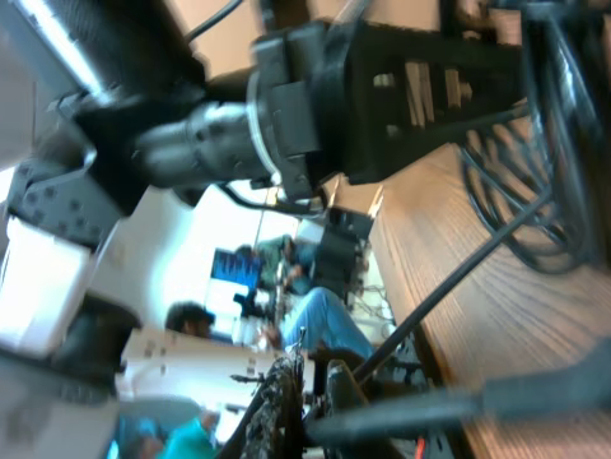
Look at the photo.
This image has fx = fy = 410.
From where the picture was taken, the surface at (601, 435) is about 11.0 in away.
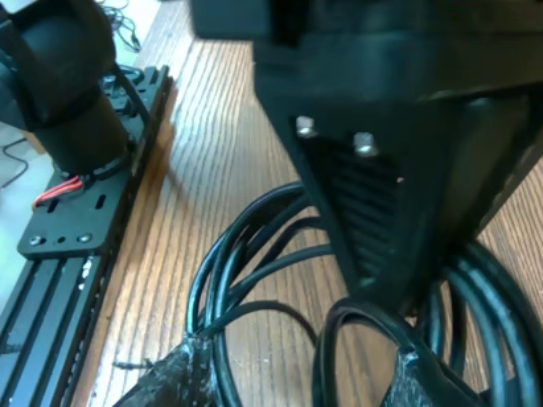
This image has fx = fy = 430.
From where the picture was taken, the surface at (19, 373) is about 10.8 in away.
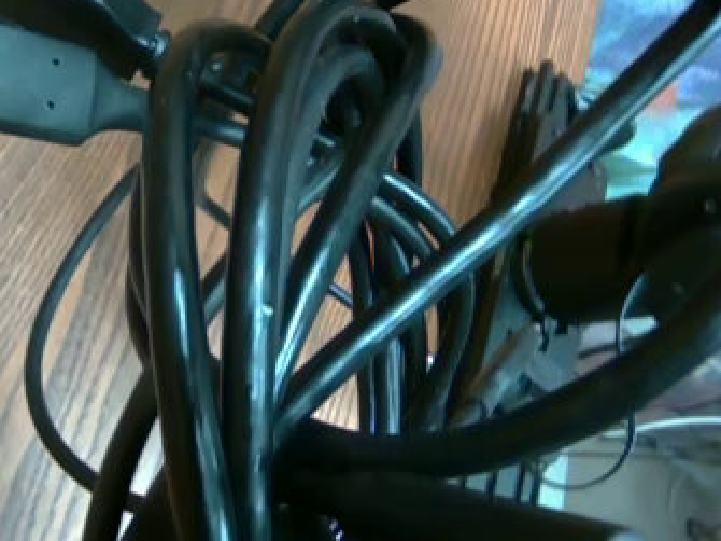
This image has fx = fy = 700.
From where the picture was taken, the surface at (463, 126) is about 17.1 in away.
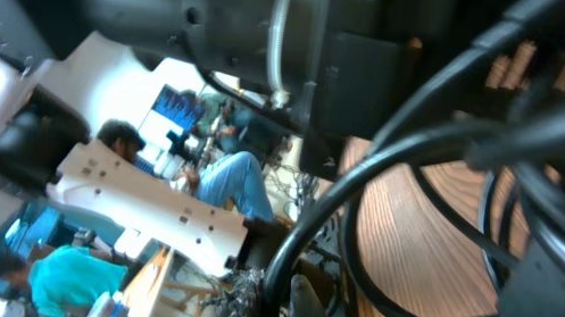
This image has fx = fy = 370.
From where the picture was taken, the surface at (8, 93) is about 9.5 in away.
